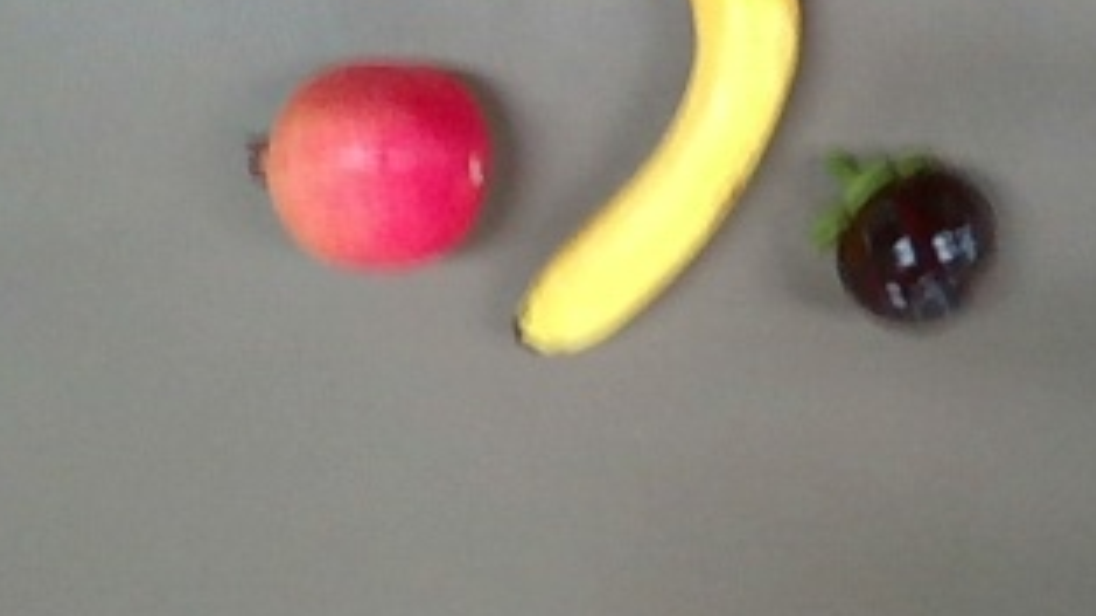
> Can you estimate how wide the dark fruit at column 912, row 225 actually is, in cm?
around 6.2 centimetres
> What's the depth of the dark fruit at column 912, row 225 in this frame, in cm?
around 48.0 centimetres
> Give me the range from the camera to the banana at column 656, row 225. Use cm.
around 49.5 centimetres
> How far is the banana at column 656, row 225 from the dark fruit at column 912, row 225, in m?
around 0.092 metres
